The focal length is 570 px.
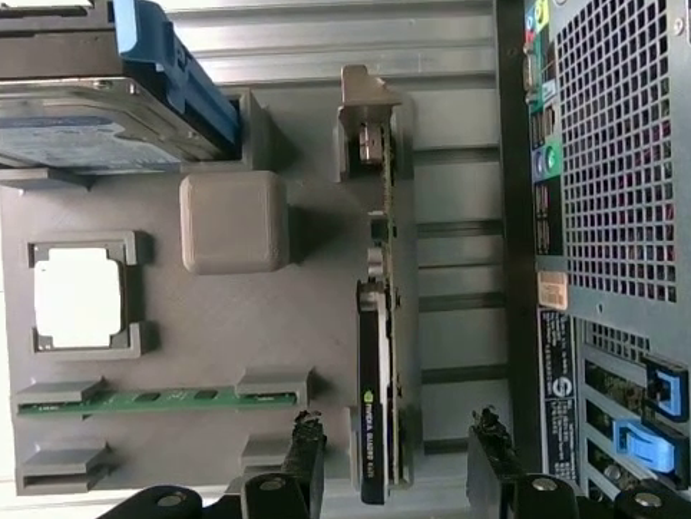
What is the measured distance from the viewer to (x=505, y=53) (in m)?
0.29

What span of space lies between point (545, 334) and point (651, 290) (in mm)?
116

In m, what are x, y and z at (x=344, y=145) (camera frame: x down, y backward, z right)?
(-0.052, -0.261, 0.000)

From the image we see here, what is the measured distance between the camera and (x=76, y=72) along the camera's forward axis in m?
0.15

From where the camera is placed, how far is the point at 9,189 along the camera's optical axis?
30.2cm

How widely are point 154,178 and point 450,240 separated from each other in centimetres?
16.1

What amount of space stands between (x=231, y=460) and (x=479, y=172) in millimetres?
205

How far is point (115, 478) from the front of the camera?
0.30 metres

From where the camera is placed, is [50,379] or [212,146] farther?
[50,379]

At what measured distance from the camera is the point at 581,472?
28.6 centimetres

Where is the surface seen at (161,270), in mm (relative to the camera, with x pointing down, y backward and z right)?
(6, -302, -97)

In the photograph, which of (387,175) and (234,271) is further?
(387,175)

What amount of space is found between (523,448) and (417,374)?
0.07 m

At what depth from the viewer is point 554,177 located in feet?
0.84

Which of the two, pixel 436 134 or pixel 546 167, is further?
pixel 436 134

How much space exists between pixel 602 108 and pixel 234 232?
144 mm

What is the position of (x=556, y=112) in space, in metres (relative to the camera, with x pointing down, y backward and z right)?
(-0.066, -0.249, 0.095)

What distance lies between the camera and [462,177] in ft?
1.00

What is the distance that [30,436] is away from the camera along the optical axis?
304 mm

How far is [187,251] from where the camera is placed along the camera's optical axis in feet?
0.54

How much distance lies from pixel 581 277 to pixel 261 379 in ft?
0.53

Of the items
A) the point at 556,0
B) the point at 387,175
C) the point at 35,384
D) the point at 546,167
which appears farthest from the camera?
the point at 35,384

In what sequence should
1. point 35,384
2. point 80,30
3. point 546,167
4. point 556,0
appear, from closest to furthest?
point 80,30 → point 556,0 → point 546,167 → point 35,384
